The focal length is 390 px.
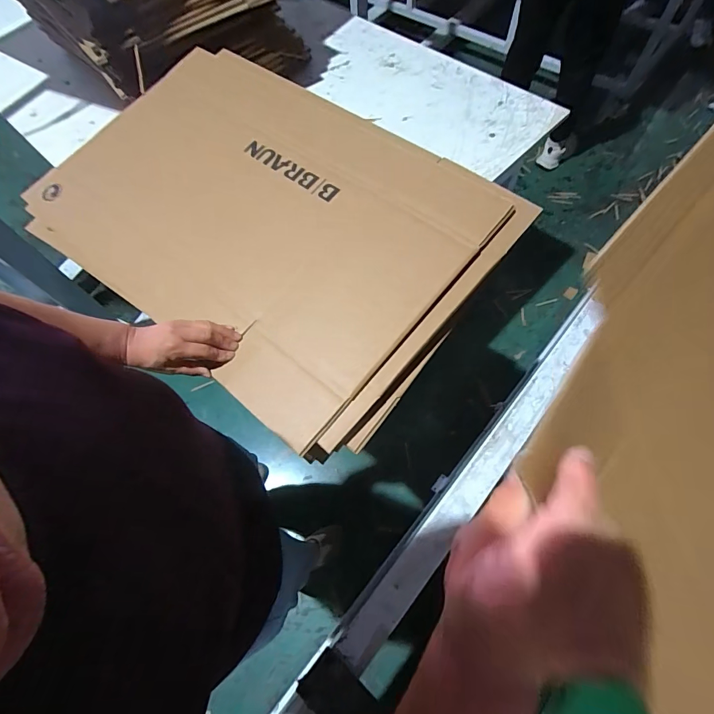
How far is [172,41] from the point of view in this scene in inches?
36.34

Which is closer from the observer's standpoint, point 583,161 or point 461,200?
point 461,200

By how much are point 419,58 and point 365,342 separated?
3.846 feet

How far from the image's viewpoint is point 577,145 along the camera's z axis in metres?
2.05

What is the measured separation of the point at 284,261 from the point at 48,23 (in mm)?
1403

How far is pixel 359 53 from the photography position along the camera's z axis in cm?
125.8

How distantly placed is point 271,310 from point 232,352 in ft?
0.29

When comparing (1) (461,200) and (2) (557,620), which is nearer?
(2) (557,620)

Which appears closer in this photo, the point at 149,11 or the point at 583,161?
the point at 149,11

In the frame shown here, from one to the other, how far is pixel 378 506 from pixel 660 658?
878 millimetres

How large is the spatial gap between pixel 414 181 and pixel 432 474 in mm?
1010

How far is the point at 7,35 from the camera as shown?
50.91 inches

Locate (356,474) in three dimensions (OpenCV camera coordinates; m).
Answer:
(-0.001, 0.425, 1.404)

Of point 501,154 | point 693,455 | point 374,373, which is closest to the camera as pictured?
point 374,373

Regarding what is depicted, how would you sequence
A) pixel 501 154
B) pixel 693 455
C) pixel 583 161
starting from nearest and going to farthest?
pixel 693 455, pixel 501 154, pixel 583 161

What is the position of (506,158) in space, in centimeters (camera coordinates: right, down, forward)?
(40.7, -54.1, 106.1)

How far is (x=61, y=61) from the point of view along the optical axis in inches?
52.06

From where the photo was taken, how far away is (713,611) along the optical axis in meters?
0.57

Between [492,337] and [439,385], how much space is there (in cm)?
31.3

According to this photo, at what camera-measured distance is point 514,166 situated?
107.2 cm

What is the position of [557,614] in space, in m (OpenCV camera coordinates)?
(0.082, 0.106, 0.159)

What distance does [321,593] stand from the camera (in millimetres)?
1271

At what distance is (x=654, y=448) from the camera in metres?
0.72
